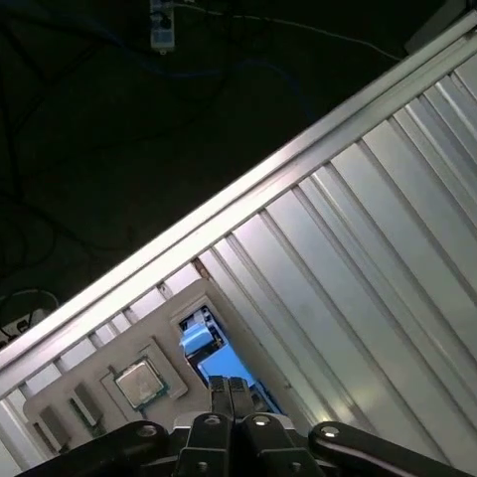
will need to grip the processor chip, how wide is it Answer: 3.4 cm
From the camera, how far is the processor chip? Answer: 34.6 cm
